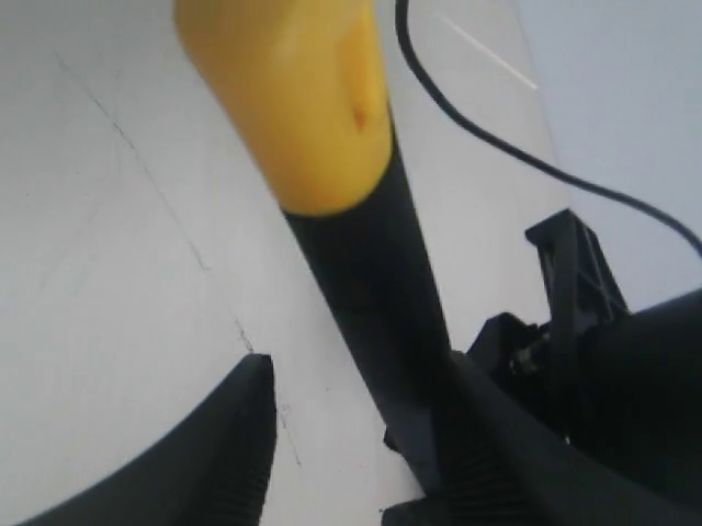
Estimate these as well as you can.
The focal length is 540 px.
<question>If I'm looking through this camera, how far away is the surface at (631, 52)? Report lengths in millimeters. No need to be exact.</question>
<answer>Approximately 512mm.</answer>
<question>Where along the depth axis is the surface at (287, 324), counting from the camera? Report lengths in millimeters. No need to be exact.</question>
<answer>Roughly 247mm from the viewpoint.</answer>
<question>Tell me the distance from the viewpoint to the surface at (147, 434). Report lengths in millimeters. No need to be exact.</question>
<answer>About 189mm from the camera.</answer>
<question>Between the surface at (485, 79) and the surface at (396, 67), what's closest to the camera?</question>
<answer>Pretty sure it's the surface at (396, 67).</answer>
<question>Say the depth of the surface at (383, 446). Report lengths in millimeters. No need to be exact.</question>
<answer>Roughly 258mm from the viewpoint.</answer>
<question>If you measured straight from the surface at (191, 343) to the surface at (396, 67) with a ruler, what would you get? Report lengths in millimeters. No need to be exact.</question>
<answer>About 272mm.</answer>
